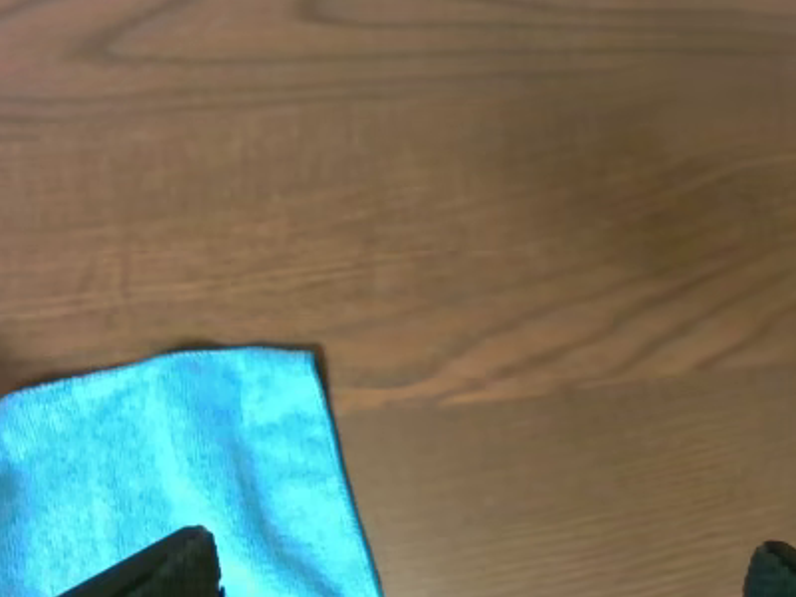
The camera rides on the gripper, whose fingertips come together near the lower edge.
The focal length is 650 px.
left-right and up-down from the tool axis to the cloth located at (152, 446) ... left 18 cm, down 12 cm
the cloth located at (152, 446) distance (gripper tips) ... 30 cm
